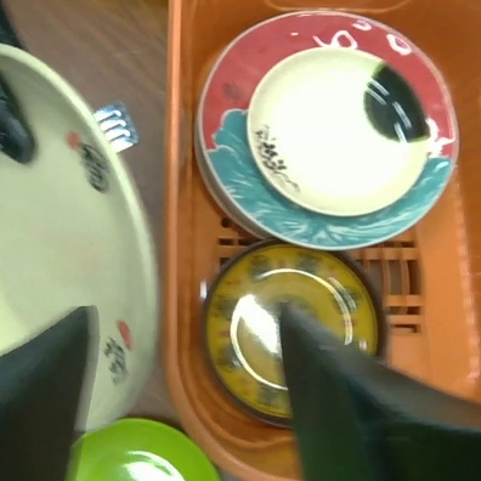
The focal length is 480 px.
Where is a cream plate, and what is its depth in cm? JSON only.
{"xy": [339, 133], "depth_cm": 40.3}
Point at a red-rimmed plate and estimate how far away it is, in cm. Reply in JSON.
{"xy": [284, 35], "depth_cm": 41.0}
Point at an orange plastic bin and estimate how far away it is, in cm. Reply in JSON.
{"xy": [474, 281], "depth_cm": 40.2}
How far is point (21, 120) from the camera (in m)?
0.170
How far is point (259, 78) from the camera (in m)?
0.407
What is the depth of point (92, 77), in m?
0.473
